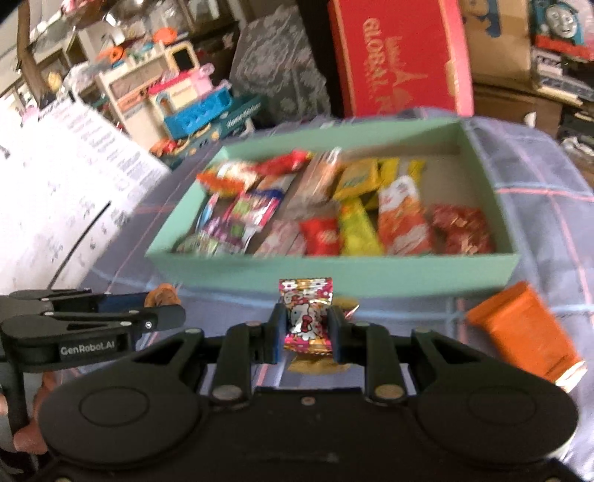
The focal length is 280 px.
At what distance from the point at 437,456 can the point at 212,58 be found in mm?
1454

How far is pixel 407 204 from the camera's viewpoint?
26.2cm

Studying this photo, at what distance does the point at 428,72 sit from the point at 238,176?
52.0cm

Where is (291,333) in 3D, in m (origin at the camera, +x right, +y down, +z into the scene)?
(-0.008, 0.043, 0.129)

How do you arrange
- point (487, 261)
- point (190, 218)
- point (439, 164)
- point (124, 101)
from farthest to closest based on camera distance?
point (124, 101) → point (190, 218) → point (439, 164) → point (487, 261)

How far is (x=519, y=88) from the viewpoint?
1.541ft

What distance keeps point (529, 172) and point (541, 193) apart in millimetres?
44

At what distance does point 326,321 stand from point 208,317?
190mm

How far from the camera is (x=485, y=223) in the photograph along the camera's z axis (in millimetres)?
237

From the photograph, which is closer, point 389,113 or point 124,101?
point 389,113

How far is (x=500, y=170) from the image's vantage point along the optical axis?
0.973ft

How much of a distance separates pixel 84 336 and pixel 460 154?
1.421ft

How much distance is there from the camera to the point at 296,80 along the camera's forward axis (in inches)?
36.74

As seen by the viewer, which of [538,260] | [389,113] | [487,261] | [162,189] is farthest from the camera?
[389,113]

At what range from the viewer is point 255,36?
0.98 m

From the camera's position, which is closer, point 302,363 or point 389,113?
point 302,363

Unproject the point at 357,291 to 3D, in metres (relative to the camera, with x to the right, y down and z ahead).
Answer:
(0.044, 0.041, 0.237)

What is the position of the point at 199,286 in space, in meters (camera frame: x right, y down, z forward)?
(-0.128, 0.049, 0.308)

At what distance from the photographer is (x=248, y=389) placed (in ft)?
0.19

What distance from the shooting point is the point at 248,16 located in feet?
3.48

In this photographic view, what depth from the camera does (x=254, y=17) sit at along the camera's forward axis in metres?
1.06

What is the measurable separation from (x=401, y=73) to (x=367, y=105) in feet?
0.41

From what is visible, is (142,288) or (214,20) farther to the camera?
(214,20)
